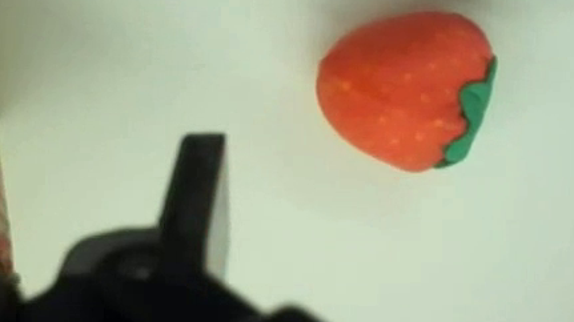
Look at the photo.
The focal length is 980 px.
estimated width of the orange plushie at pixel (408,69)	51 mm
